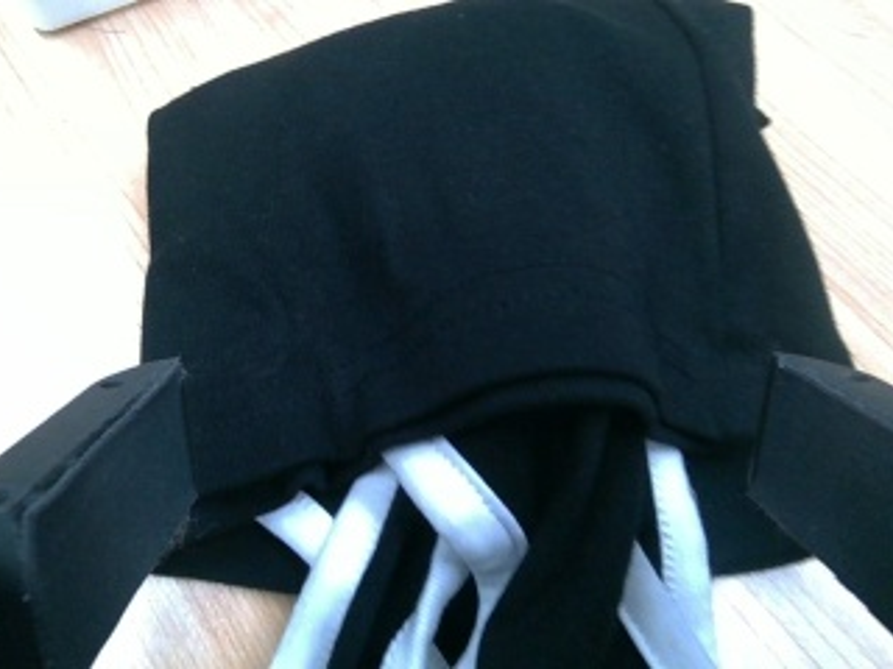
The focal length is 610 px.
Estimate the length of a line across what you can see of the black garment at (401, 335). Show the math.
Actual size ≈ 14.9 cm
Edge pixels: (146, 340), (832, 329)
Apparent size = √((832 - 146)² + (340 - 329)²) = 686 px
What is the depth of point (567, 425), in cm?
9.9
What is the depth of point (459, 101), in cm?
12.3
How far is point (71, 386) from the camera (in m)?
0.136
